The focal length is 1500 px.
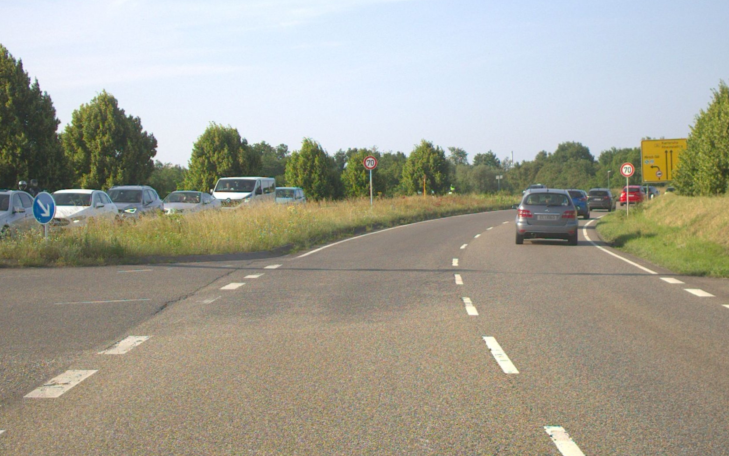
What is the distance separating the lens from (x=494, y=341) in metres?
15.2

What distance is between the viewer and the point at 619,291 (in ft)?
75.4

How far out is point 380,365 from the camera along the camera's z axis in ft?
42.9

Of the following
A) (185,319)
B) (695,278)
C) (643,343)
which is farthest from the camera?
(695,278)

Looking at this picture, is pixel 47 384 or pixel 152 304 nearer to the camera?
pixel 47 384

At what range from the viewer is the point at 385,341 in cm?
1514

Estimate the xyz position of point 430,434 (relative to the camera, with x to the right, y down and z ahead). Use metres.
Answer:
(0.42, 1.29, 9.48)

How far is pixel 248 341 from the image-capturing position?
14886 mm

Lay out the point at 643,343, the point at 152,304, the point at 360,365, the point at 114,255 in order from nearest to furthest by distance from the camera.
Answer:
the point at 360,365 → the point at 643,343 → the point at 152,304 → the point at 114,255

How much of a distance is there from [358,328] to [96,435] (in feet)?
24.2

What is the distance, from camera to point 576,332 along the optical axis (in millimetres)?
16373

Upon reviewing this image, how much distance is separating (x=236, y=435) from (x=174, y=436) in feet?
1.27

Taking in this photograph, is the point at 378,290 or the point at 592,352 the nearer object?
the point at 592,352

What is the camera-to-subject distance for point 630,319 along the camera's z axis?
18.2m

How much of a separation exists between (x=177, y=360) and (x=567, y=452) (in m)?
5.27

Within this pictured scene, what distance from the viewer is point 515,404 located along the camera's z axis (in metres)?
10.7

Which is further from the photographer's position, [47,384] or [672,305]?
[672,305]

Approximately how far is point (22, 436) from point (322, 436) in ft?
6.02

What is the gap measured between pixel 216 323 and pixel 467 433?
7883 millimetres

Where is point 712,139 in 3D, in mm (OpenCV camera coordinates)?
(17619, -4464, 75826)

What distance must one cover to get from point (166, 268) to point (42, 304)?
26.4 feet

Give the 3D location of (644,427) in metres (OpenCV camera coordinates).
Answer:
(1.84, 1.30, 9.88)

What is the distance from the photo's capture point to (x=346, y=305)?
64.5ft
